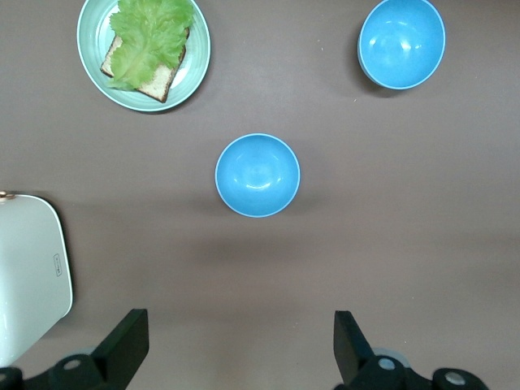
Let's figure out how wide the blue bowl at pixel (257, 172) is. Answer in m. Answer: 0.135 metres
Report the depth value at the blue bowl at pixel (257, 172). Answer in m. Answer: 0.541 metres
